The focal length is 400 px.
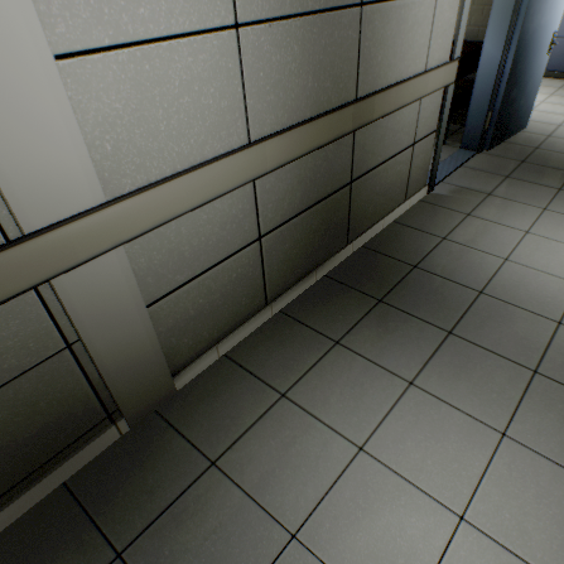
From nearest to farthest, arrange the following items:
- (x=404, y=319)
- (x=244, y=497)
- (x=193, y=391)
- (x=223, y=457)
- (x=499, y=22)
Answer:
(x=244, y=497)
(x=223, y=457)
(x=193, y=391)
(x=404, y=319)
(x=499, y=22)

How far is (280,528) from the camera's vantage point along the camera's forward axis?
5.38ft

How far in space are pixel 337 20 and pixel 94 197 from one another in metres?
1.56

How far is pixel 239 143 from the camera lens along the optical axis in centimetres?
195

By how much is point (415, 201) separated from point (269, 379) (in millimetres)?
2417

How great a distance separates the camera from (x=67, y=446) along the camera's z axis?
1.84m

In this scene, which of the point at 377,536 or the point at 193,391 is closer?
the point at 377,536

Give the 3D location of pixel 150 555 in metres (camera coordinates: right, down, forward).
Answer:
(-0.53, 1.11, 1.60)

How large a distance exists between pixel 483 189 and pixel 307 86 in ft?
8.51

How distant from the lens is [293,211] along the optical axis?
2.46 metres

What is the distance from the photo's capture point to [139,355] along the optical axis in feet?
6.32

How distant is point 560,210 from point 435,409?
2.64 m

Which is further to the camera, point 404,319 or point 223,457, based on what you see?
point 404,319

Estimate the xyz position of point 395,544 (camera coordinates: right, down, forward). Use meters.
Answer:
(0.46, 1.06, 1.56)

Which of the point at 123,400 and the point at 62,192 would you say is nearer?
the point at 62,192

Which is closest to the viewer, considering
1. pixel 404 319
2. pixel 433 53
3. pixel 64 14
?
pixel 64 14

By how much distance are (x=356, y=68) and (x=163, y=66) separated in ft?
4.28

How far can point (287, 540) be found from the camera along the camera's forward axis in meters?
1.60

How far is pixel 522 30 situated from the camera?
3961 millimetres

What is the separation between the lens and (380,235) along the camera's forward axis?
134 inches

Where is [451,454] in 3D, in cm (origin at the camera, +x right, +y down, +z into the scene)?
(80, 82, 184)

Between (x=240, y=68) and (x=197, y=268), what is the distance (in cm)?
92

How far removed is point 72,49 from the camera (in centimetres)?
131
